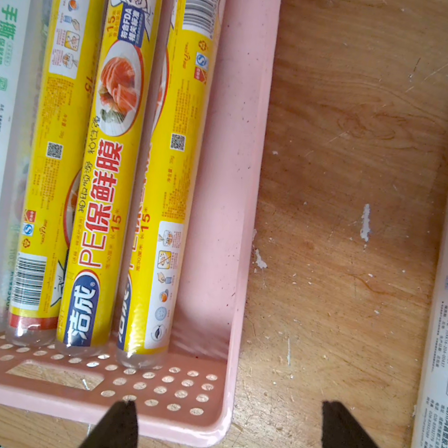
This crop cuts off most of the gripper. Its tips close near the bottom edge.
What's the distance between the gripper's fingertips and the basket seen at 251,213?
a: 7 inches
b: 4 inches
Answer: b
